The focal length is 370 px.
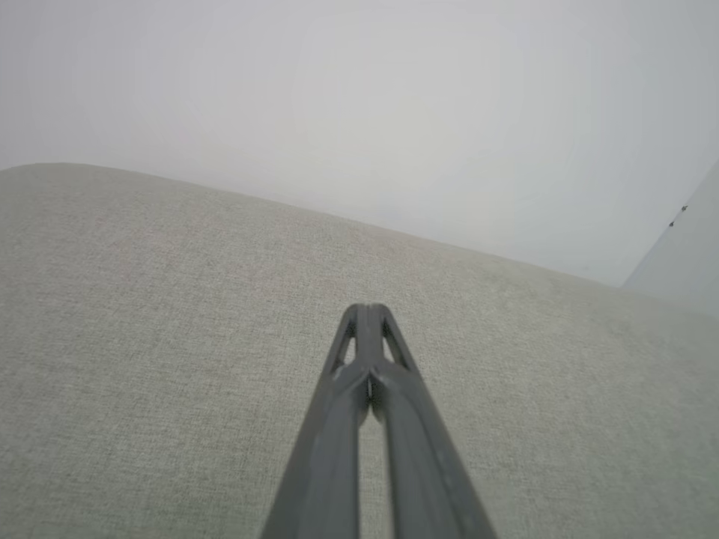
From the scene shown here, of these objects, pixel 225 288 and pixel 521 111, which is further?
pixel 521 111

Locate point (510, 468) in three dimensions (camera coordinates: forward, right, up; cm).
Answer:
(23.1, 9.4, -12.4)

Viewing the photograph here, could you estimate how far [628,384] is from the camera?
1.059ft

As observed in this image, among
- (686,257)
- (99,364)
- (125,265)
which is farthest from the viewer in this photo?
(686,257)

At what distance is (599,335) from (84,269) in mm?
474

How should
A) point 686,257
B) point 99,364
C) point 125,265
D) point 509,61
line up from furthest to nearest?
1. point 686,257
2. point 509,61
3. point 125,265
4. point 99,364

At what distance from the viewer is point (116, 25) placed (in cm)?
47.4

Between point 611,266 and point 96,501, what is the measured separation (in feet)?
2.946

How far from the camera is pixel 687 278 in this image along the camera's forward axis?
81.4cm

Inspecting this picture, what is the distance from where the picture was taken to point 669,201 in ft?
2.294

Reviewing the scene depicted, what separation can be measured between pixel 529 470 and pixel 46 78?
722 mm

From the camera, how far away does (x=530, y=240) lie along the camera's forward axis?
0.715 m

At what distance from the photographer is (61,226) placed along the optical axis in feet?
1.066

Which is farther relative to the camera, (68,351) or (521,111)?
(521,111)

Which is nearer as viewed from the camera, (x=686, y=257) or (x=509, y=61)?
(x=509, y=61)

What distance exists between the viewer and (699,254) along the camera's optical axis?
0.780 metres

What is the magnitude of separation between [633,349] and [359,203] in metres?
0.437

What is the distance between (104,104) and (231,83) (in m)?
0.184

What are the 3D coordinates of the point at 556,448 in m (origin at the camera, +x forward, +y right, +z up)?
(0.250, 0.134, -0.121)

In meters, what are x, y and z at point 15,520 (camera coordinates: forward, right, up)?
(0.155, -0.146, -0.107)

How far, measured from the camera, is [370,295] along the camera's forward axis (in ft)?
1.095

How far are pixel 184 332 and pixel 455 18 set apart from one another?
53.2 centimetres

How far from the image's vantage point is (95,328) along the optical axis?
0.793 feet
